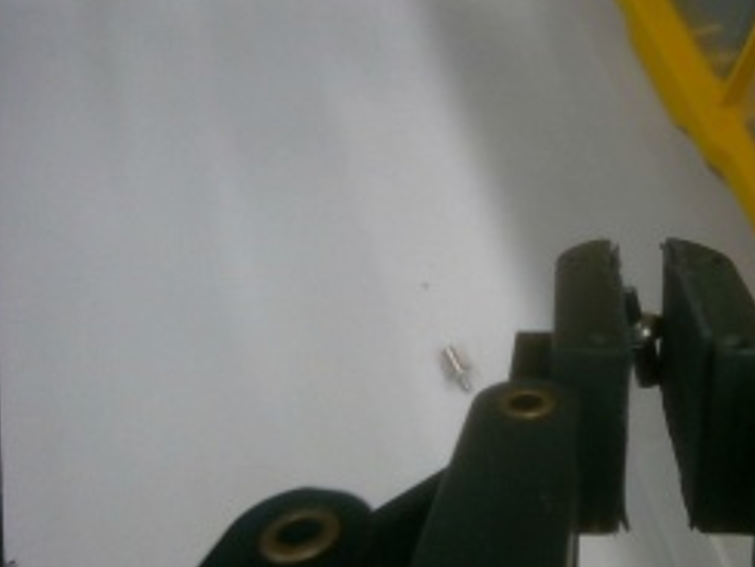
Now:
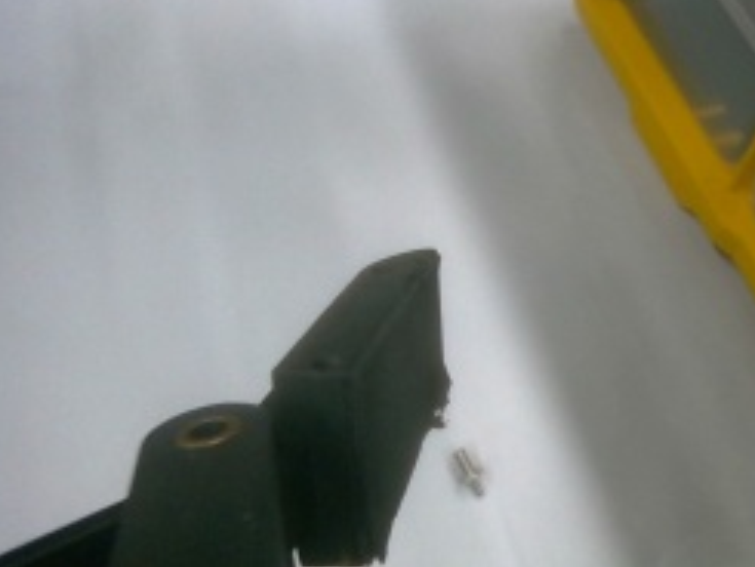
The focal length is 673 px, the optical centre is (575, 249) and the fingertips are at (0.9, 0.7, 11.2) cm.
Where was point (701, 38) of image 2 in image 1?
out of view
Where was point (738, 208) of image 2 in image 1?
[727, 124]
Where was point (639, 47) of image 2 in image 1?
out of view
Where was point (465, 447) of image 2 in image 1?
[453, 345]
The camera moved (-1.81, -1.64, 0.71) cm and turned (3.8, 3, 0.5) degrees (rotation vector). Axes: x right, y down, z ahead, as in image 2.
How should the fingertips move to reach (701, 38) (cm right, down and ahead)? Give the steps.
In image 1: out of view, so can't triangulate
Depth ~ 27.4 cm
Right of the camera = (x - centre x) * depth / focal length = (701 - 575) * 27.4 / 673 = 5.1 cm
Down from the camera = (y - centre y) * depth / focal length = (38 - 249) * 27.4 / 673 = -8.6 cm
From the fingertips = (right, down, depth) - fingertips = (5.1, -8.6, 27.4) - (0.9, 0.7, 11.2) = (4.2, -9.3, 16.2) cm
Is that point where the fingertips would close? no
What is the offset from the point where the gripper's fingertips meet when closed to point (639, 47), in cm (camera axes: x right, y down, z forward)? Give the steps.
In image 1: out of view, so can't triangulate
Depth ~ 30.6 cm
Right of the camera = (x - centre x) * depth / focal length = (639 - 575) * 30.6 / 673 = 2.9 cm
Down from the camera = (y - centre y) * depth / focal length = (47 - 249) * 30.6 / 673 = -9.2 cm
From the fingertips = (right, down, depth) - fingertips = (2.9, -9.2, 30.6) - (0.9, 0.7, 11.2) = (2.0, -9.9, 19.4) cm
Is that point where the fingertips would close? no
